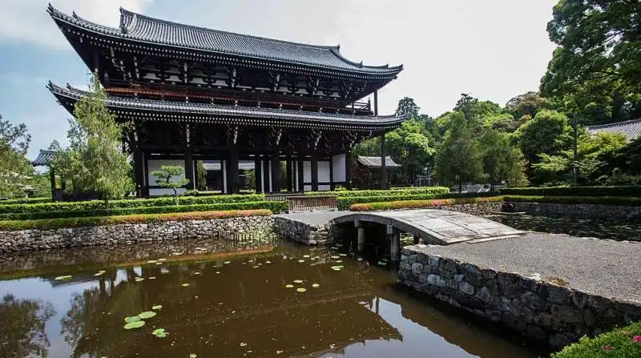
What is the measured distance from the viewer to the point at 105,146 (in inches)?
547

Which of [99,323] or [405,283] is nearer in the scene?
[99,323]

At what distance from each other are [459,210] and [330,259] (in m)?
14.0

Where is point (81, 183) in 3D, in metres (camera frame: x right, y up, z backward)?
(-10.15, -0.20, -13.84)

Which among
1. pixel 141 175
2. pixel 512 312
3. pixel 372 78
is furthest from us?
pixel 372 78

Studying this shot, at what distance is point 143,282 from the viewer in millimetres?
8477

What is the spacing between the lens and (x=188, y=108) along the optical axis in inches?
677

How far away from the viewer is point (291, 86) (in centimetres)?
2311

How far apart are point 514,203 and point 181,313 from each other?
77.9 ft

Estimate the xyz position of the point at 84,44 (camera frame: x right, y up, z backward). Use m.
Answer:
(-12.13, 6.92, -16.77)

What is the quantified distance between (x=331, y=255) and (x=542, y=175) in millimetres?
24757

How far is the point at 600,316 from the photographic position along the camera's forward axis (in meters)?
4.06

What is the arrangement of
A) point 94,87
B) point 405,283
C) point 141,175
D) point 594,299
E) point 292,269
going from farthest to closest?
point 141,175
point 94,87
point 292,269
point 405,283
point 594,299

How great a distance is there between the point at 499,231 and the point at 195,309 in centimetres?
778

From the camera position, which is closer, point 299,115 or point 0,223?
point 0,223

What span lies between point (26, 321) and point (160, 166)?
14350 millimetres

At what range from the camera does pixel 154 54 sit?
17844mm

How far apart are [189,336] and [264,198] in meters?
12.7

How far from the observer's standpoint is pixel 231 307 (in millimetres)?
6512

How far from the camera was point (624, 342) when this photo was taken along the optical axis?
311 cm

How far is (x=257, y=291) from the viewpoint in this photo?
743 centimetres

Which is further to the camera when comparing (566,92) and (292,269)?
(566,92)

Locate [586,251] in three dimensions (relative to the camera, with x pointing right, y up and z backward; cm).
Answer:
(553, -150, -677)
